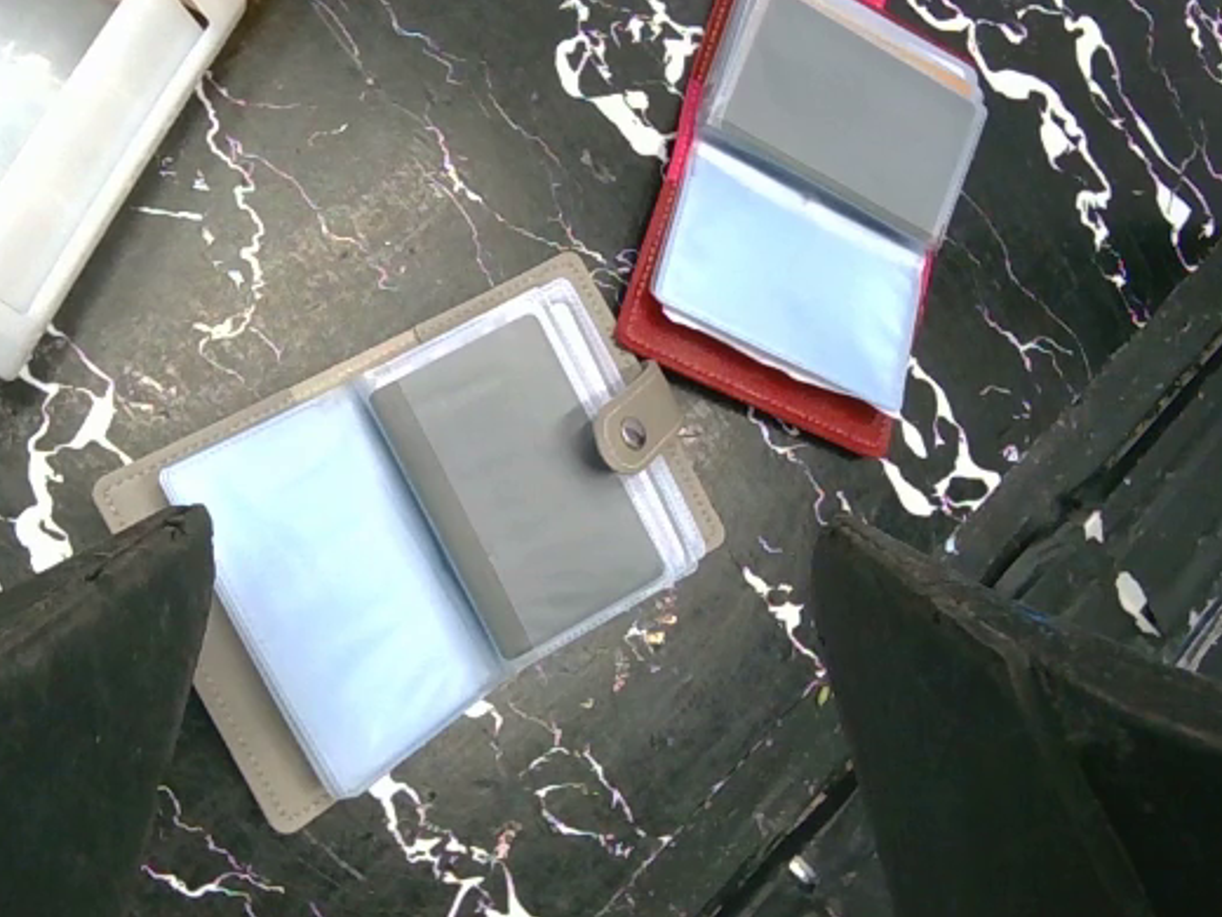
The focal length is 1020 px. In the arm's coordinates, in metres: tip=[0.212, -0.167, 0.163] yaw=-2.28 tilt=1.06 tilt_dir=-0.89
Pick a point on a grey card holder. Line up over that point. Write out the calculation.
Grey card holder: at (318, 624)
Going straight down, the gripper lands at: (360, 546)
Offset right in the picture ≈ -0.011 m
Offset up in the picture ≈ -0.020 m
Picture right, in the arm's axes = (cos(yaw), sin(yaw)) = (cos(-2.28), sin(-2.28)) = (-0.651, -0.759)
Picture up, in the arm's axes = (-sin(yaw), cos(yaw)) = (0.759, -0.651)
Move = offset right × picture right + offset up × picture up = -0.011 × (-0.651, -0.759) + (-0.020) × (0.759, -0.651) = (-0.008, 0.021) m
Target = tip + move = (0.212, -0.167) + (-0.008, 0.021) = (0.204, -0.146) m
Length of the move = √((-0.008)² + 0.021²) = 0.022 m
Lined up already (within 0.02 m)? 0.022 ≥ 0.02, so no
